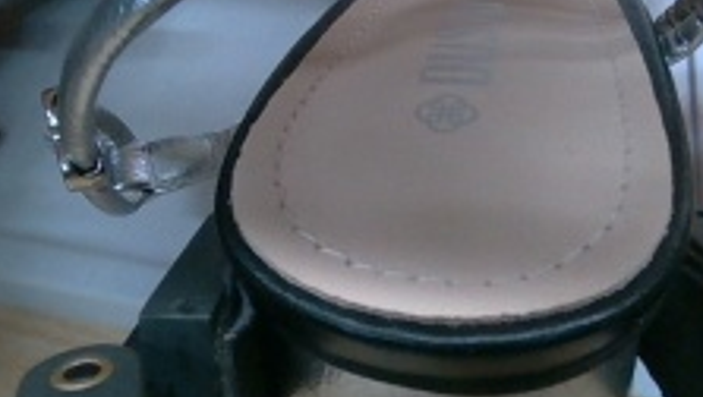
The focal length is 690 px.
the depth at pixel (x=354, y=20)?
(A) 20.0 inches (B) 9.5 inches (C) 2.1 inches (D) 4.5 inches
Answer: D
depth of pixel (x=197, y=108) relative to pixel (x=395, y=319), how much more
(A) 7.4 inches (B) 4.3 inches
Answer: B
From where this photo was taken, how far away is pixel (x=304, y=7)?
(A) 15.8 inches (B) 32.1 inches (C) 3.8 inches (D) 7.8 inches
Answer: D
